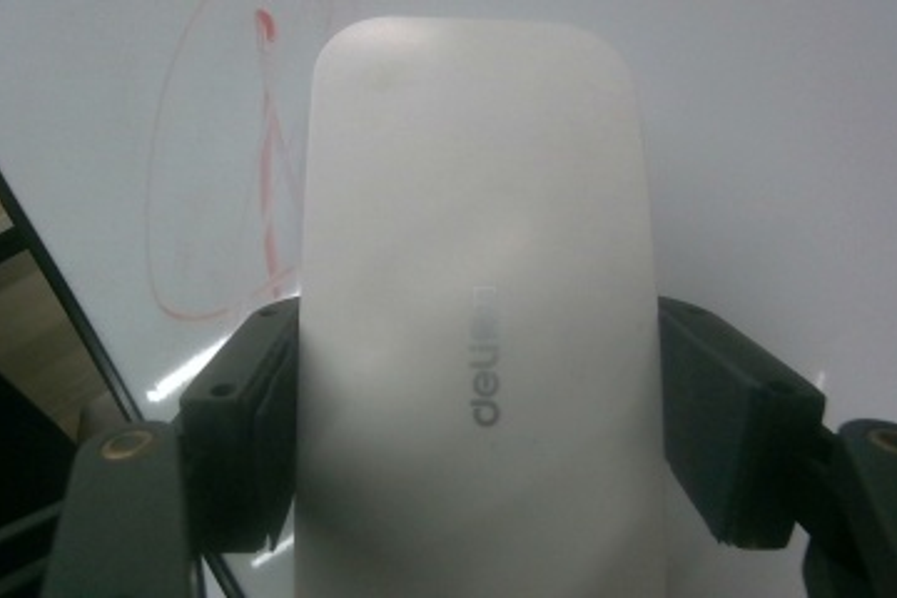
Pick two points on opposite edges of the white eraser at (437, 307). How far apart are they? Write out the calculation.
Real size ≈ 5.9 cm
Edge pixels: (302, 307), (654, 307)
Size in pixels = 654 - 302 = 352 px
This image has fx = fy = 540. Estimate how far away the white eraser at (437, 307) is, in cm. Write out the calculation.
Distance from the camera = focal length × real size / size in pixels = 540 × 5.9 / 352 = 9.1 cm
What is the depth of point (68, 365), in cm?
132.3
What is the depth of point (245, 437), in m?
0.069
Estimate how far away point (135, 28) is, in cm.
12.4
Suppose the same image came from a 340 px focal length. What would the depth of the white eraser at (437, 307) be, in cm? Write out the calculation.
Distance from the camera = focal length × real size / size in pixels = 340 × 5.9 / 352 = 5.7 cm
